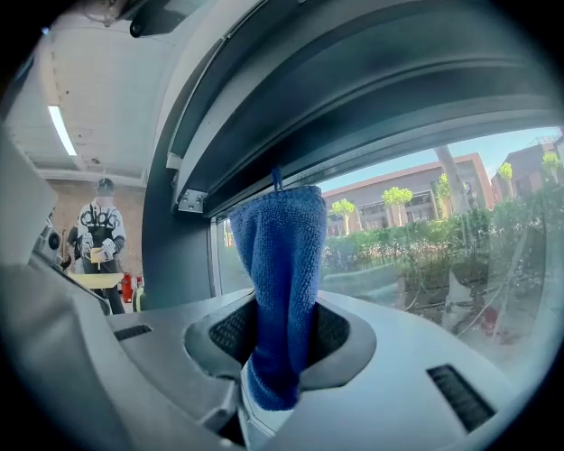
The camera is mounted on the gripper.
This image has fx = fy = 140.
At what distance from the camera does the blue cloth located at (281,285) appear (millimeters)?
roughly 70 mm
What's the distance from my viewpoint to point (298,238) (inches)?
roughly 3 in
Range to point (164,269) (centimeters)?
roughly 17 cm
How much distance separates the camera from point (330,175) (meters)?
roughly 0.12 m
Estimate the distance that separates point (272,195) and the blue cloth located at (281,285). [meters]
roughly 0.05 m
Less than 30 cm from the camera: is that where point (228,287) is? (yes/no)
yes
